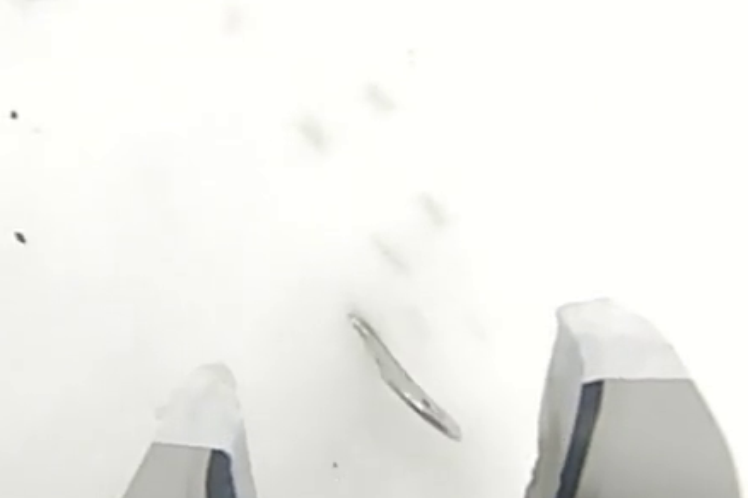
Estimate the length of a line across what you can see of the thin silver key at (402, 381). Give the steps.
True size ≈ 3.1 cm
Endpoints: (349, 318), (451, 439)
Size in pixels = √((451 − 349)² + (439 − 318)²) = 158 px
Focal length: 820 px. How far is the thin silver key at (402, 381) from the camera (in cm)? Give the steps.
Depth = focal length × true size ÷ size in pixels = 820 × 3.1 ÷ 158 = 16.1 cm
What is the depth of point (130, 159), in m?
0.160
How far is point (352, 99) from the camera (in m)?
0.172
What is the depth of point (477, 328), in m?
0.166
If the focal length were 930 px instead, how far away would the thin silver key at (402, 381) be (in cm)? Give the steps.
Depth = focal length × true size ÷ size in pixels = 930 × 3.1 ÷ 158 = 18.2 cm
